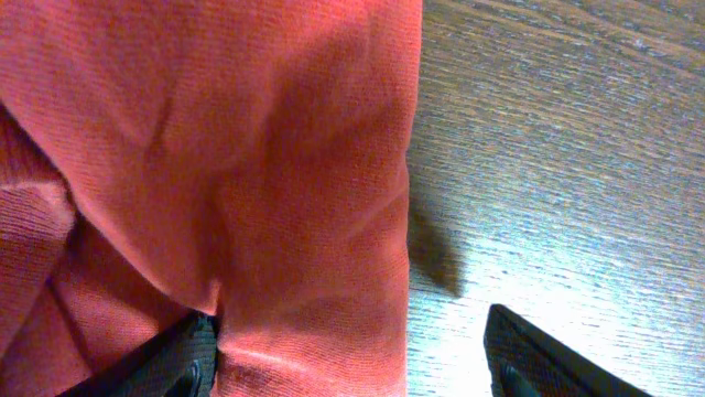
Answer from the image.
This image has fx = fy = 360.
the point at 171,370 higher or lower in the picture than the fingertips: lower
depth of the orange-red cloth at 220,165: 7.9 cm
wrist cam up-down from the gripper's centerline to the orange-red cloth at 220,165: 4.4 cm up
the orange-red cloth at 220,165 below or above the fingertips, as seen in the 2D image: above
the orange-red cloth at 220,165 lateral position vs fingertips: 2.8 cm left
